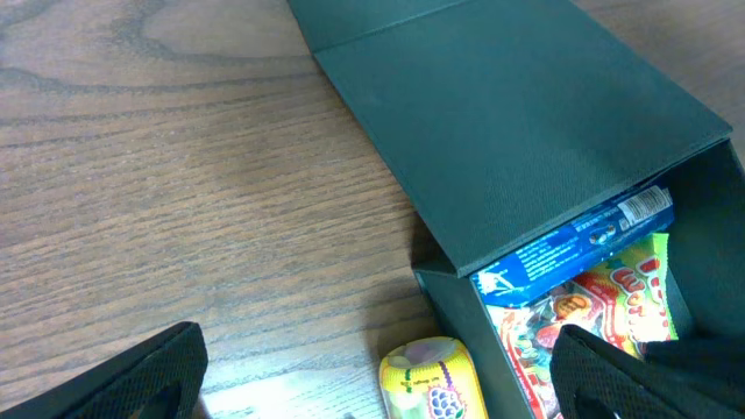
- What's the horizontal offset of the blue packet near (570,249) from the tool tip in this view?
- right by 12.2cm
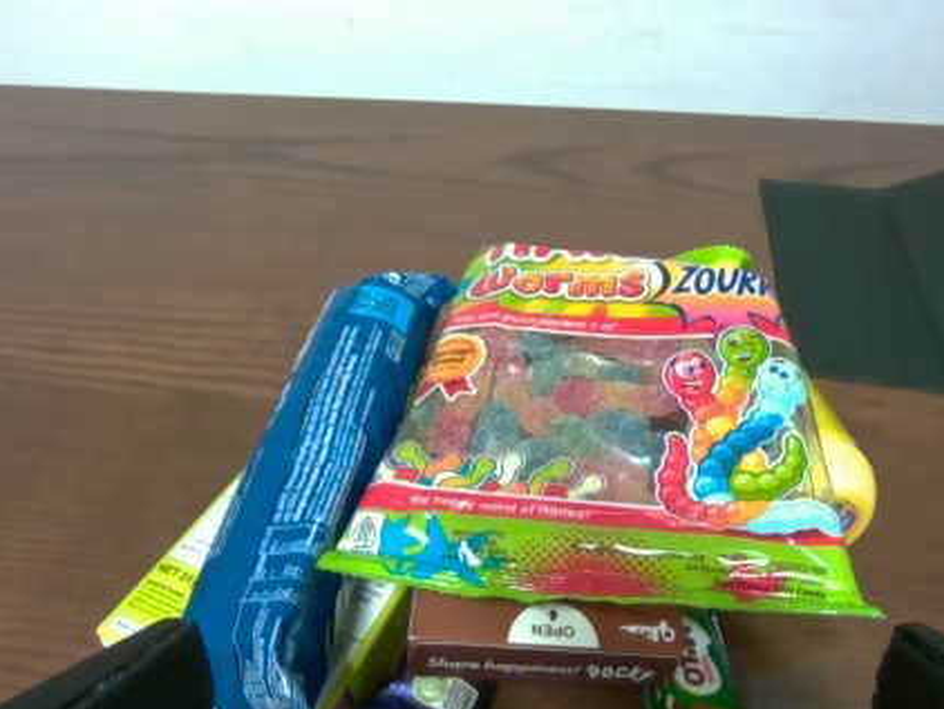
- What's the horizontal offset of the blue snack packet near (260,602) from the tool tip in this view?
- left by 7.0cm
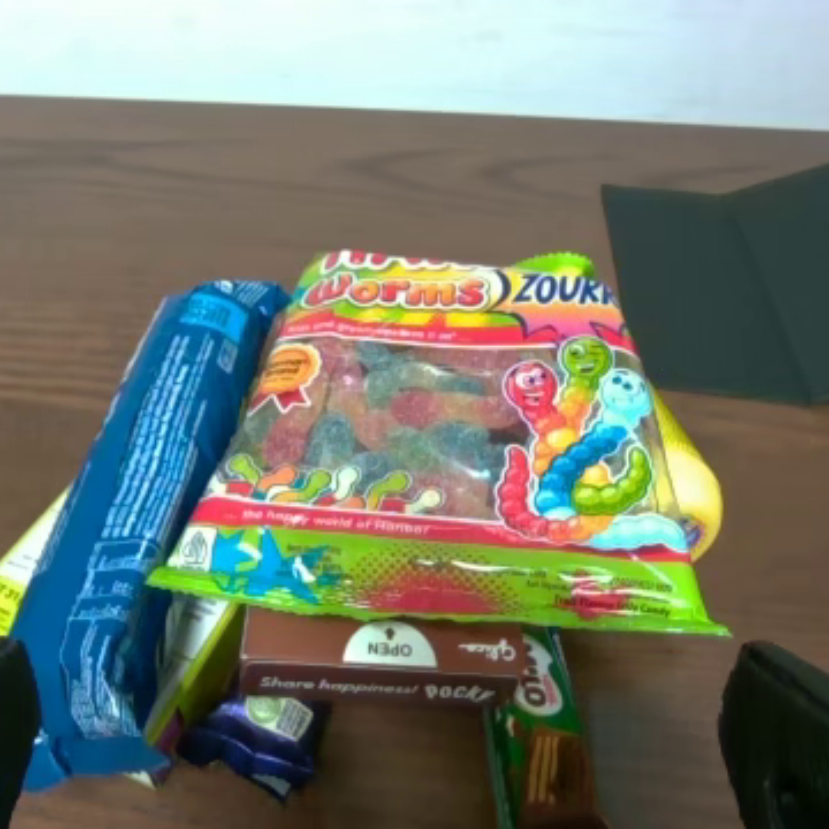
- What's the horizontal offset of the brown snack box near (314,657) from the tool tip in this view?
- left by 1.5cm
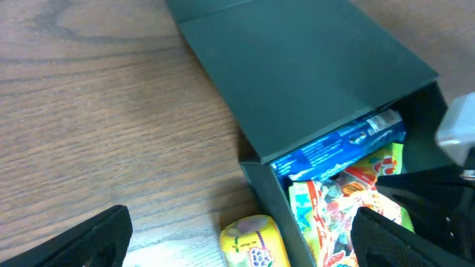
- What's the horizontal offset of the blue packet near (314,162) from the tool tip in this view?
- right by 7.1cm
